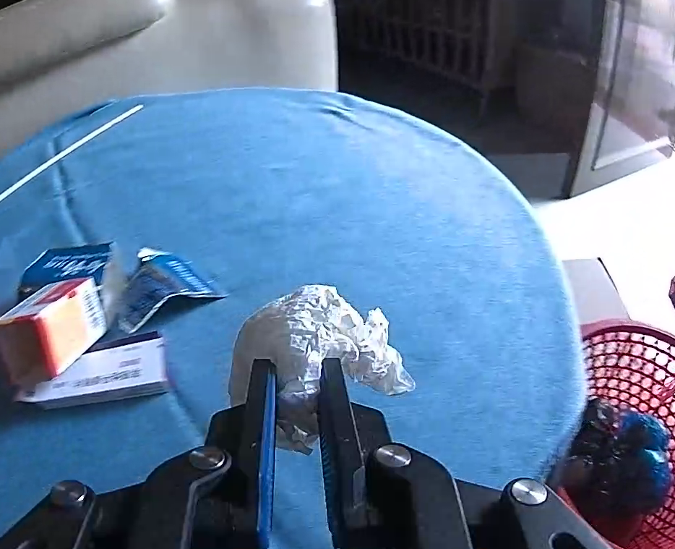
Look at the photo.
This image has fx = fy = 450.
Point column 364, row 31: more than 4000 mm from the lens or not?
No.
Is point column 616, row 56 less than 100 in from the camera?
Yes.
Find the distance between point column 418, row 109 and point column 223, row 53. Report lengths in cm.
Roughly 137.9 cm in a straight line.
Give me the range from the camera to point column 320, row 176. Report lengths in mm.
Depth: 480 mm.
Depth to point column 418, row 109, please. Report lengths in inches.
About 77.0 in from the camera.
